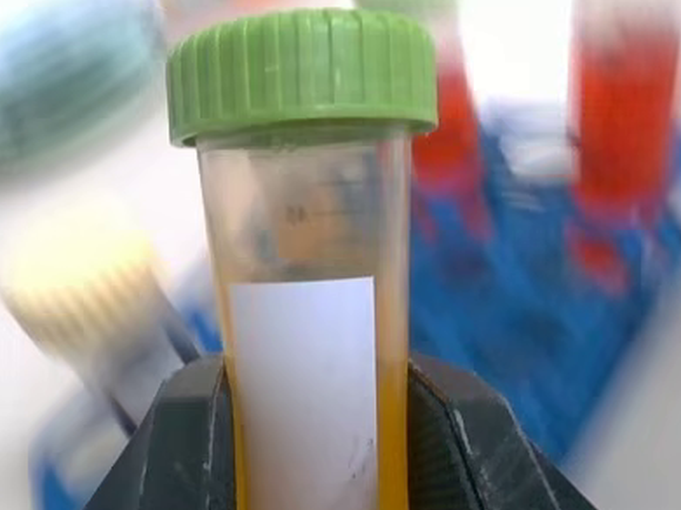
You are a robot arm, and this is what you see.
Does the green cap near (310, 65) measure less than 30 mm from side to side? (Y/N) Y
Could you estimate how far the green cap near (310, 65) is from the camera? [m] 0.072 m
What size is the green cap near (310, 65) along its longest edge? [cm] 3.1 cm
